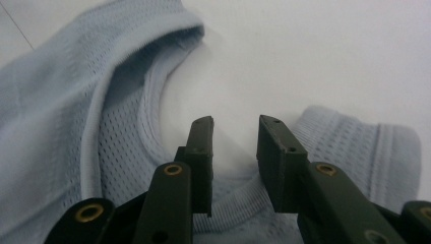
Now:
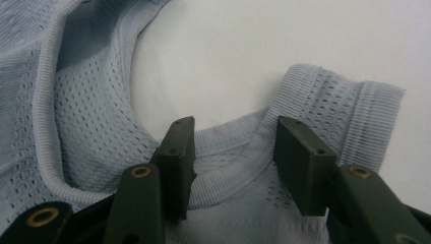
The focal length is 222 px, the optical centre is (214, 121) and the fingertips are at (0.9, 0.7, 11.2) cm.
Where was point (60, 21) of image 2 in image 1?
[110, 68]
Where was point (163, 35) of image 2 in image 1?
[189, 78]
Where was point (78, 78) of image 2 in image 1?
[119, 118]
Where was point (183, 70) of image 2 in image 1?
[207, 112]
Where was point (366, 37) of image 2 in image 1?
[372, 86]
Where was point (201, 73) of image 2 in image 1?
[224, 115]
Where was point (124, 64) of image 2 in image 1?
[153, 104]
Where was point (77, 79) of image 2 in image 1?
[118, 119]
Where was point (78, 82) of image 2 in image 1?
[119, 122]
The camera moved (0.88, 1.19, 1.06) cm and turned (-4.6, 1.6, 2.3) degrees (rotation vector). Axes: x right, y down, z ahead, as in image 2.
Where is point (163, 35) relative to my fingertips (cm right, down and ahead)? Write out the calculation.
Match in image 1: (189, 78)
Lens distortion: small
With the camera's turn undone = (189, 78) rotated by (4.6, -1.6, -2.3) degrees = (180, 60)
Shift in y = 60 - 35 = 25 px
Pixels from centre = 60 - 121 = -61 px
Depth = (focal length · move down - pixels from centre · move ahead) / shift = (222 · 1.19 - (-61) · 1.06) / 25 = (264.18 - (-64.66)) / 25 = 328.84 / 25 = 13.2 cm
Right of the camera = (x - centre x) · depth / focal length = (163 - 214) · 13.2 / 222 = -3.0 cm
Down from the camera = (y - centre y) · depth / focal length = (35 - 121) · 13.2 / 222 = -5.1 cm
Offset = (right, down, depth) - fingertips = (-3.0, -5.1, 13.2) - (0.9, 0.7, 11.2) = (-3.9, -5.8, 2.0) cm
Would closing now pinch that exact spot? no
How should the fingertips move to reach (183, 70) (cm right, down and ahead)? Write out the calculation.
Match in image 1: (207, 112)
Lens distortion: small
With the camera's turn undone = (207, 112) rotated by (4.6, -1.6, -2.3) degrees = (200, 94)
Shift in y = 94 - 70 = 24 px
Pixels from centre = 94 - 121 = -27 px
Depth = (focal length · move down - pixels from centre · move ahead) / shift = (222 · 1.19 - (-27) · 1.06) / 24 = (264.18 - (-28.62)) / 24 = 292.8 / 24 = 12.2 cm
Right of the camera = (x - centre x) · depth / focal length = (183 - 214) · 12.2 / 222 = -1.7 cm
Down from the camera = (y - centre y) · depth / focal length = (70 - 121) · 12.2 / 222 = -2.8 cm
Offset = (right, down, depth) - fingertips = (-1.7, -2.8, 12.2) - (0.9, 0.7, 11.2) = (-2.6, -3.5, 1.0) cm
Would closing now pinch that exact spot? no
